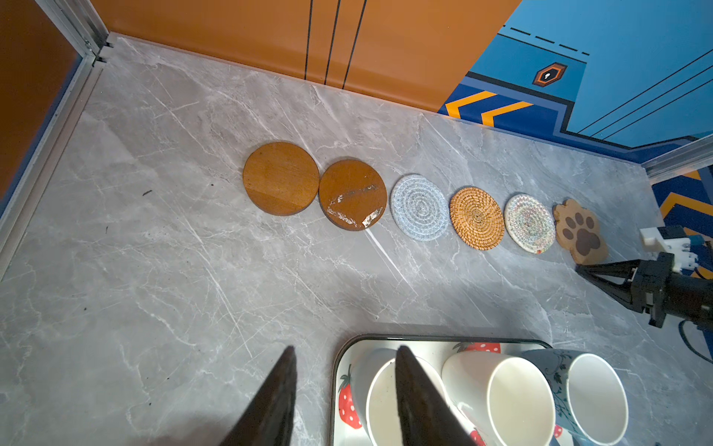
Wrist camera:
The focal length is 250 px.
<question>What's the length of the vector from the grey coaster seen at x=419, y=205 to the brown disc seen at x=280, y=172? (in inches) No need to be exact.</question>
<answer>9 in</answer>
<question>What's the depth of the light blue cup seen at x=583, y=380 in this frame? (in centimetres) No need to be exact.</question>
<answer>31 cm</answer>
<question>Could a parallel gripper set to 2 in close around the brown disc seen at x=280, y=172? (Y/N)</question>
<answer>N</answer>
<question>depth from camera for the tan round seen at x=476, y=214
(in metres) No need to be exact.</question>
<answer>0.44 m</answer>
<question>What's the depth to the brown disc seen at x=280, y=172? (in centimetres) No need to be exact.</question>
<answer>37 cm</answer>
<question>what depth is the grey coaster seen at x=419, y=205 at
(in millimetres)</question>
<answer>414 mm</answer>
